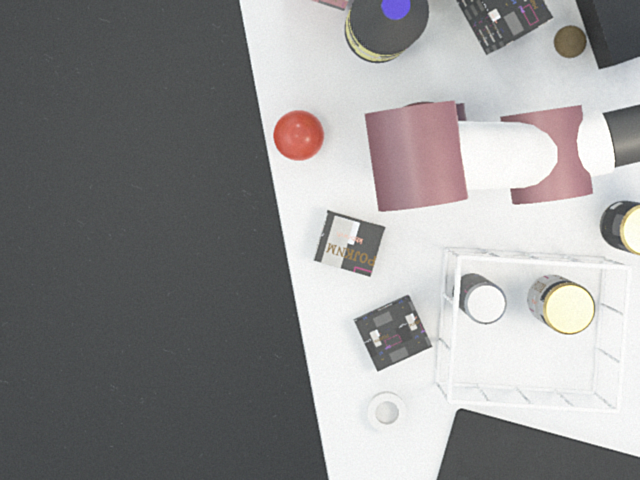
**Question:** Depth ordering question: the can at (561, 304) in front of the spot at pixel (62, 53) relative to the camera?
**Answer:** yes

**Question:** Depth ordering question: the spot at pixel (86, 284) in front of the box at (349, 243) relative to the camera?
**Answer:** no

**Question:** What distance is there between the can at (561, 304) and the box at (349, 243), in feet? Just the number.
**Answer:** 0.9

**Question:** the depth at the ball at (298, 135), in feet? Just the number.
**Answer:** 5.7

